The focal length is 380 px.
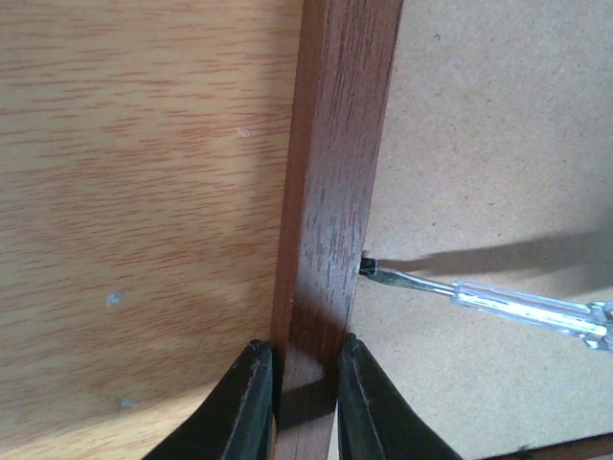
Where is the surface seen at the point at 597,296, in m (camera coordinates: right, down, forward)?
(0.098, 0.023, 0.124)

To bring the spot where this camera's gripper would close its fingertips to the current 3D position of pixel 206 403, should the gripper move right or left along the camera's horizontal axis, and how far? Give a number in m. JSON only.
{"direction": "left", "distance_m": 0.017}

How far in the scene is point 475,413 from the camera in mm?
124

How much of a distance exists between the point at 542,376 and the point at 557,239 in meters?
0.048

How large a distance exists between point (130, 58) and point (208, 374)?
75mm

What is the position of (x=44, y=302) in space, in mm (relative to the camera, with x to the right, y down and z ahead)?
(-55, 16, 80)

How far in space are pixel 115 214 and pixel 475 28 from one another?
0.298 feet

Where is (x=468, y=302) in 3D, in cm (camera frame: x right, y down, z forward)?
(4.6, 2.1, 10.4)

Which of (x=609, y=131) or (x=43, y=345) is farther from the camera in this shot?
(x=609, y=131)

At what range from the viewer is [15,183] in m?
0.071

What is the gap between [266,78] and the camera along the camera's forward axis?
3.10 inches

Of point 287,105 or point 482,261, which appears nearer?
point 287,105

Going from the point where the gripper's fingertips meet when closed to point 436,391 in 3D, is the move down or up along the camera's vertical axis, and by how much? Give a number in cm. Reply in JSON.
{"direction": "down", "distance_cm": 1.8}

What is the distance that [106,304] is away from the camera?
0.274ft

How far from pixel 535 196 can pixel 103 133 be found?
0.367ft

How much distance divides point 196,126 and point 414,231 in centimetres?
5.9

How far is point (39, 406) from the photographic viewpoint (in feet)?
0.283

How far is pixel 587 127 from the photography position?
106 millimetres

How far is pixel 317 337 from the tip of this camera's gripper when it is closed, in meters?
0.013

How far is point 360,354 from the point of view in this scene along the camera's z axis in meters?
0.082

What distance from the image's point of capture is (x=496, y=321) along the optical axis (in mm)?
116

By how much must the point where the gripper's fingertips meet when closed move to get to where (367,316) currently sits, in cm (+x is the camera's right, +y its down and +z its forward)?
(1.7, -0.9, 0.7)

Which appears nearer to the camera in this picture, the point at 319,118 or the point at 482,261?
the point at 319,118

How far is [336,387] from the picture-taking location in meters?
0.092

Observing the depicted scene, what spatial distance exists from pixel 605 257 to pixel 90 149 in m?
0.153
